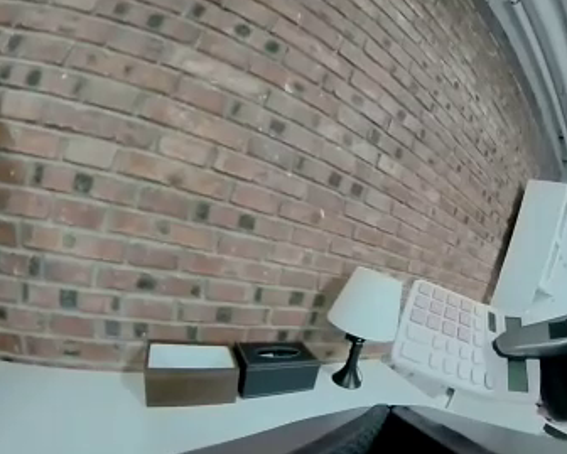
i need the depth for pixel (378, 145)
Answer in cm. I'd estimate 74.8 centimeters.
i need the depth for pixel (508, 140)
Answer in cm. I'd estimate 104.4 centimeters.
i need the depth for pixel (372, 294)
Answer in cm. I'd estimate 62.6 centimeters.
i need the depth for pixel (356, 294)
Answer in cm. I'd estimate 64.4 centimeters.
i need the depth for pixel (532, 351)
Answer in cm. I'd estimate 13.1 centimeters.
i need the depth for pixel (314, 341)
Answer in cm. I'd estimate 75.6 centimeters.
